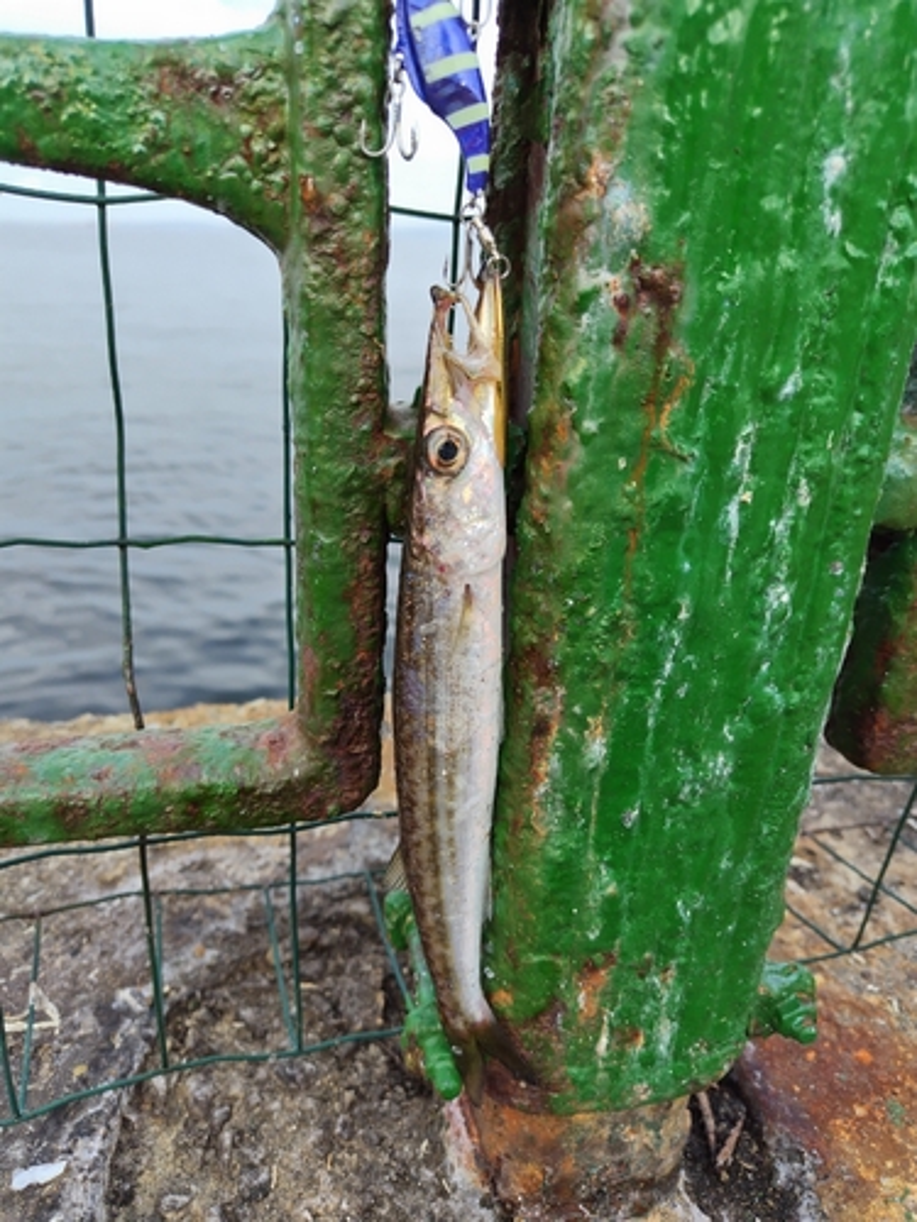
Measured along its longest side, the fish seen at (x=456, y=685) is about 270 mm.
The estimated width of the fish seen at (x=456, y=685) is 34 mm.
